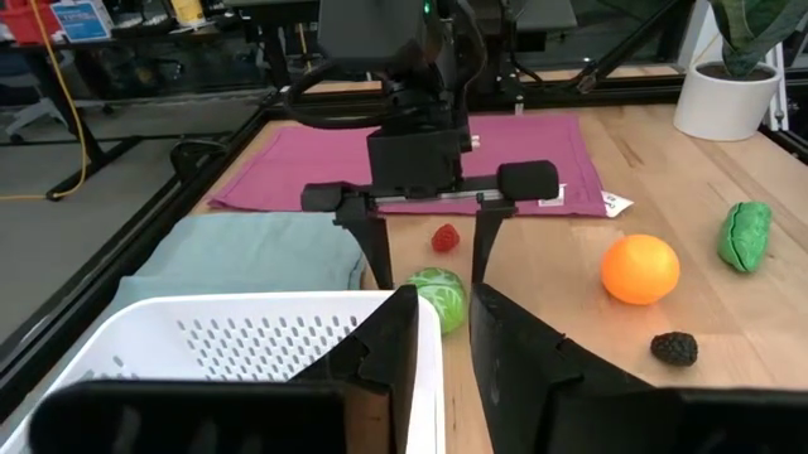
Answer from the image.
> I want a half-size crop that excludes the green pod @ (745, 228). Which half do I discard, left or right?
right
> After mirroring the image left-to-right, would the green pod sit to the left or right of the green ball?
left
